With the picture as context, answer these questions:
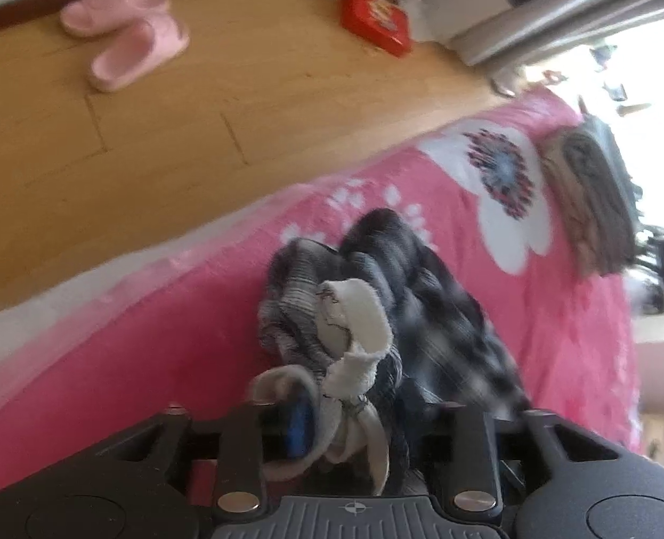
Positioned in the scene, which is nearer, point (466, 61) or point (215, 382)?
point (215, 382)

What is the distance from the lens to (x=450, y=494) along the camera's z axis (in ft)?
0.194

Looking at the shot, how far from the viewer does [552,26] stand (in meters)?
1.159

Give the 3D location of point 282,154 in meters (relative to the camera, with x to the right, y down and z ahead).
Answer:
(-0.108, -0.250, 0.835)

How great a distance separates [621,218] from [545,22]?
107.2 centimetres

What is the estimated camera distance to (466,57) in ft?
4.488

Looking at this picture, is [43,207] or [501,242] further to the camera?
[43,207]

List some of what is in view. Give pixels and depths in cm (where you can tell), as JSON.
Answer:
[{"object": "white drawstring", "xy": [356, 337]}, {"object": "wooden floor", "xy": [89, 156], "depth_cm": 58.3}, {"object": "plaid garment", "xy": [409, 294]}, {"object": "red box", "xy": [377, 25], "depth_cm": 105.8}, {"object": "pink floral bedspread", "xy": [558, 326], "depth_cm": 47.7}, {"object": "grey curtain", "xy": [596, 1], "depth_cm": 97.2}]

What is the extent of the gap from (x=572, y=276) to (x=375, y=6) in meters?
1.040

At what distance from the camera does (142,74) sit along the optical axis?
2.116 feet

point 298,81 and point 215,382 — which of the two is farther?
point 298,81

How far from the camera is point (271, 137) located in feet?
2.702

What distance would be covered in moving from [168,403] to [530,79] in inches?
94.91

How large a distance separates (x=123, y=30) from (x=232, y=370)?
0.772 meters

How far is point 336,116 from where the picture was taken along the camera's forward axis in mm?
953

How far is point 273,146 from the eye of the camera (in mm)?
824

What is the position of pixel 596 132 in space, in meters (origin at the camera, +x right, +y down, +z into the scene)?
(0.427, -0.233, 0.519)

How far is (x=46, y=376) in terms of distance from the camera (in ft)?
0.518
